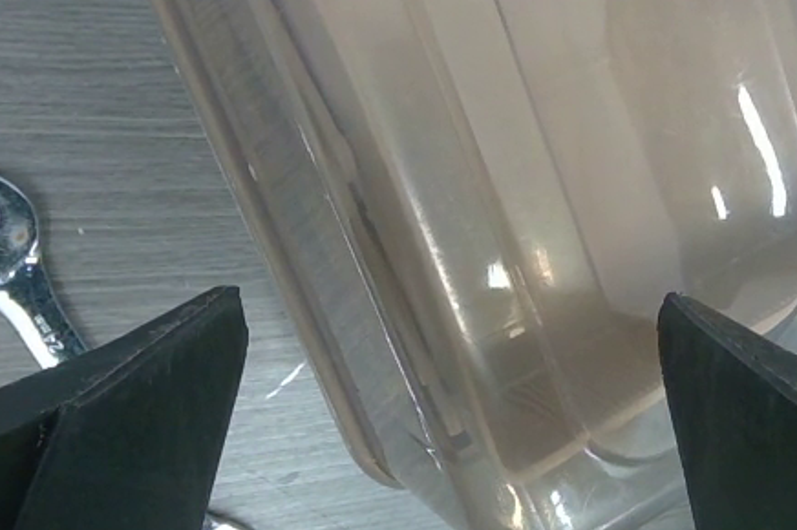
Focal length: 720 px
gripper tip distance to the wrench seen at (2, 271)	22.9 cm
